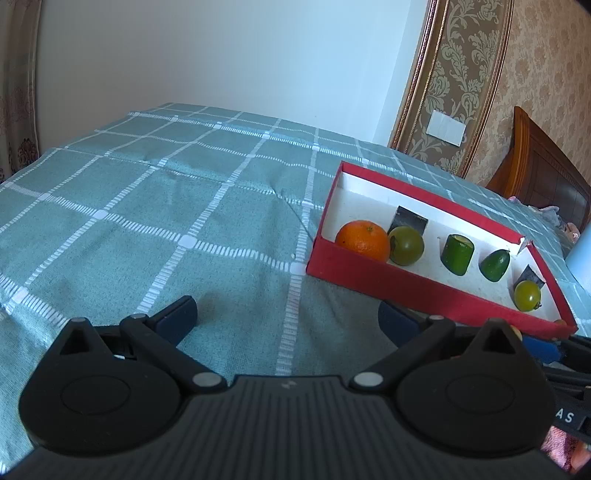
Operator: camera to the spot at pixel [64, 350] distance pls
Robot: 2.4 in
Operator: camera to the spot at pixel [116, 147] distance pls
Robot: 12.3 in
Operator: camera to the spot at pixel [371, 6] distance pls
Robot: 23.5 in
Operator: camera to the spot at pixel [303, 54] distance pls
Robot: 26.8 in
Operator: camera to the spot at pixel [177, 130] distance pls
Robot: 16.0 in
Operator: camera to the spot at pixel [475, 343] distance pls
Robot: 2.7 in
